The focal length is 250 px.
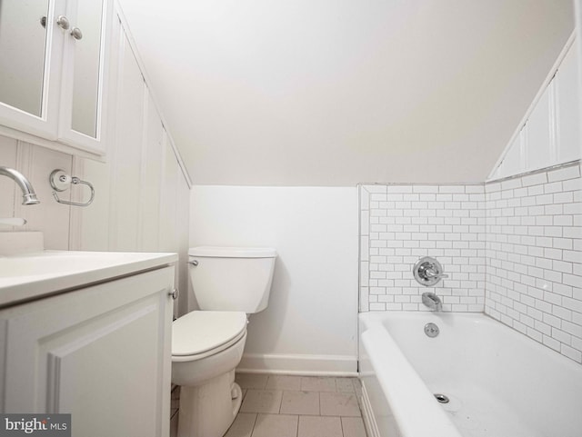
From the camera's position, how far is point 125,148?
112 cm

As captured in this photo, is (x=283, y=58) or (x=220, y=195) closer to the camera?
(x=283, y=58)

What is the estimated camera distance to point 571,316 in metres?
1.01

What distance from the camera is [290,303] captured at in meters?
1.65

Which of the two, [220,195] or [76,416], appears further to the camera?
[220,195]

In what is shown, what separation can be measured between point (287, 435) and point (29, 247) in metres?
1.23

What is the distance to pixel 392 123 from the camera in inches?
53.0

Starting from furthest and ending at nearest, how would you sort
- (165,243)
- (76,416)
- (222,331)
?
(165,243), (222,331), (76,416)

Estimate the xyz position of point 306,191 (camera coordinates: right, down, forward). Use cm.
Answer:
(11, -18, 166)

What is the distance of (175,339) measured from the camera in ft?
3.39

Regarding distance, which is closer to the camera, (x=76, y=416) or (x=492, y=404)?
(x=76, y=416)

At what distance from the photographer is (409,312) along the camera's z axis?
1.53 meters

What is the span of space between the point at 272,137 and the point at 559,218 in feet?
4.55

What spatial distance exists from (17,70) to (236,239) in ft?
3.85

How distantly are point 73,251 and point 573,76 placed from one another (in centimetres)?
201

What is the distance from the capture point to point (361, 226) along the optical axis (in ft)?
5.26

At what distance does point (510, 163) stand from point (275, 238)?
140 centimetres

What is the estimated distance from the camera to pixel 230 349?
1051mm

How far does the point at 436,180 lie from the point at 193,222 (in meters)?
1.59

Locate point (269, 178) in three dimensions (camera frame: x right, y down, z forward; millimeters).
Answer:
(-138, -259, 1621)

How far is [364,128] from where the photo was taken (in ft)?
4.52

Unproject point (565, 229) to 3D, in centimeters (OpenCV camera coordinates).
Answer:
(114, 5, 105)

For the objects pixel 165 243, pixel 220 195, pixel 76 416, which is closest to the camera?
pixel 76 416
